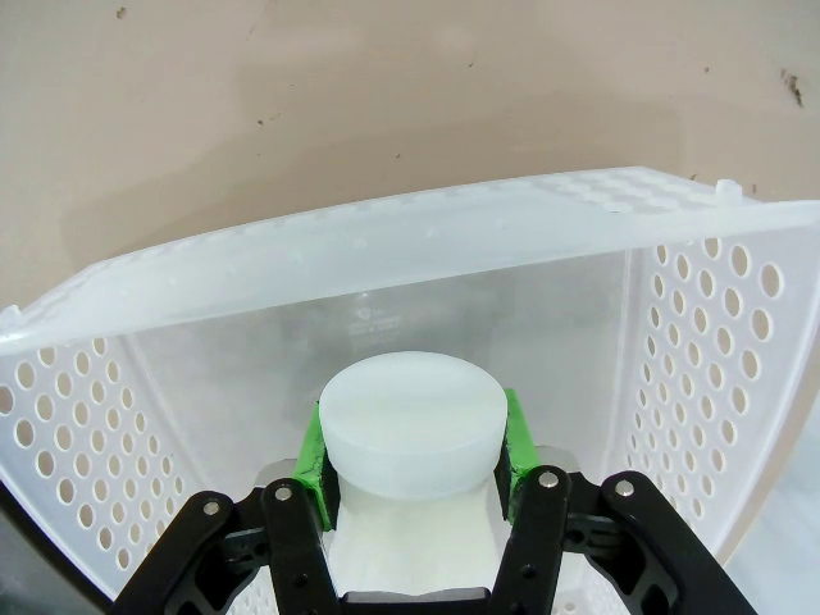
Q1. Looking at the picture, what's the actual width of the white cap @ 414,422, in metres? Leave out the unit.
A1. 0.048

